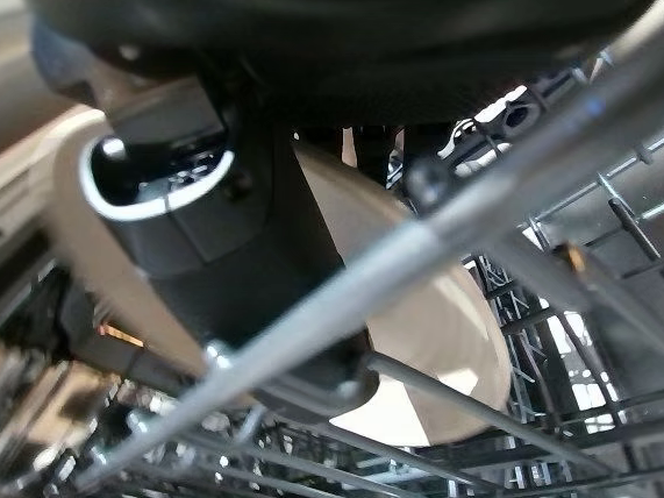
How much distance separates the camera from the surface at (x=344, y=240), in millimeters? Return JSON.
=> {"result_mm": 122}
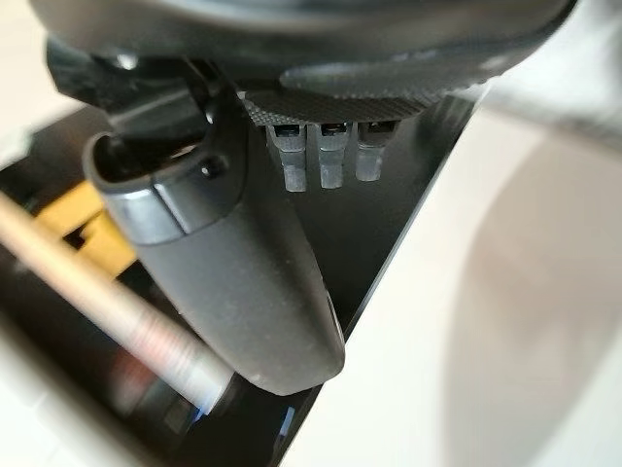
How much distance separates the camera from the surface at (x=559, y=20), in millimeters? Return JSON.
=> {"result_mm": 48}
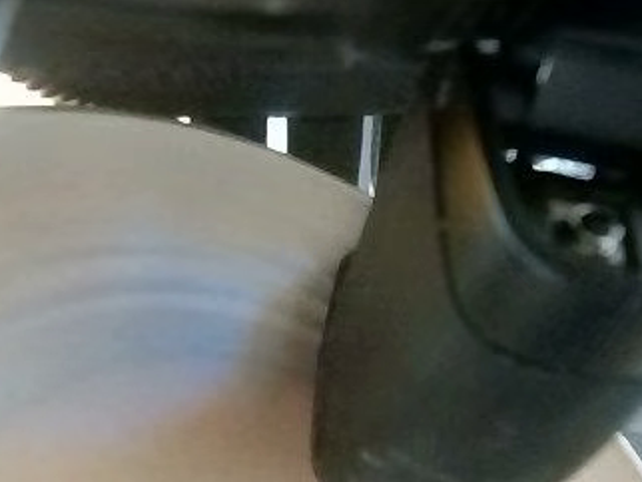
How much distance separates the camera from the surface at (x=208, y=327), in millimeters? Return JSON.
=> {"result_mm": 92}
